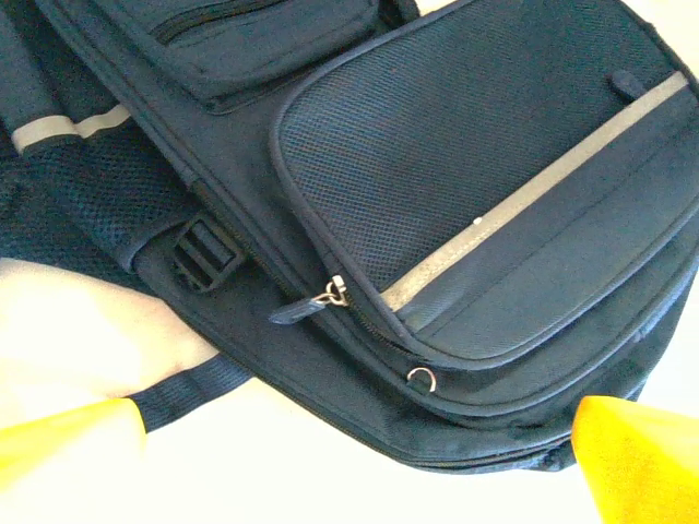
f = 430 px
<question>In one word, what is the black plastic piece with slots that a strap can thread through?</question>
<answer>Buckle</answer>
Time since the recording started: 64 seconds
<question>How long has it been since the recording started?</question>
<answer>It has been 64 seconds since the recording started.</answer>
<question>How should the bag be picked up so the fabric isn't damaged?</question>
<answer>Lift it by a sturdy strap or handle rather than pulling on the mesh.</answer>
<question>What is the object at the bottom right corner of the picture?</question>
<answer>a yellow-orange gripper finger</answer>
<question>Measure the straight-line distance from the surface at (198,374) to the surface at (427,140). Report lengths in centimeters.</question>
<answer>~17.8 cm</answer>
